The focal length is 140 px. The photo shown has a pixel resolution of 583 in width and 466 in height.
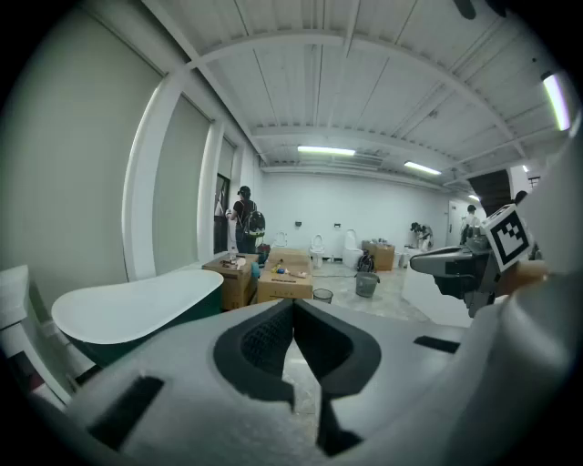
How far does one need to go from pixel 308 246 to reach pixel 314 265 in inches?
26.74

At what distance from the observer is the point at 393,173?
11.326 ft

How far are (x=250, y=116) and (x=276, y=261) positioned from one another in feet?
8.09

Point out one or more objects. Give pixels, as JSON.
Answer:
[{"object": "person", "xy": [244, 219]}]

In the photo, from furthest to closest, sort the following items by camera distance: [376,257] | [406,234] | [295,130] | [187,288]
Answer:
[406,234], [376,257], [295,130], [187,288]

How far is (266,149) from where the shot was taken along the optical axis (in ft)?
10.09

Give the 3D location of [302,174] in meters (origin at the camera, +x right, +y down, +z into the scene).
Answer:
(0.327, -1.691, 3.791)

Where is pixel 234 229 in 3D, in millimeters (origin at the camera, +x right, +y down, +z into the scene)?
(-1132, -55, 2614)

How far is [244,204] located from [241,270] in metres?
1.25

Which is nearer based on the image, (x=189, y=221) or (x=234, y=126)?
(x=189, y=221)

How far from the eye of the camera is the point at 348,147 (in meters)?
2.63

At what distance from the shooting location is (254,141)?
8.059 feet

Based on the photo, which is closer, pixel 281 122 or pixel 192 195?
pixel 192 195

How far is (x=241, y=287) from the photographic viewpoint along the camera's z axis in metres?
1.29

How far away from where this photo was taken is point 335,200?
3.78 metres

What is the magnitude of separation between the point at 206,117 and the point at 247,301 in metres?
2.57

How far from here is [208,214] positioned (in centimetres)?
168.7

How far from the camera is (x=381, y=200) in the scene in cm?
369.4
